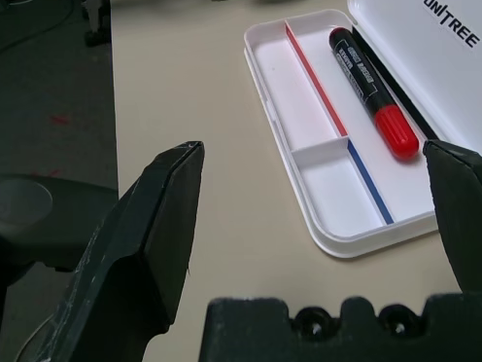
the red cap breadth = 0.016 meters
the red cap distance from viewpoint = 0.220 meters
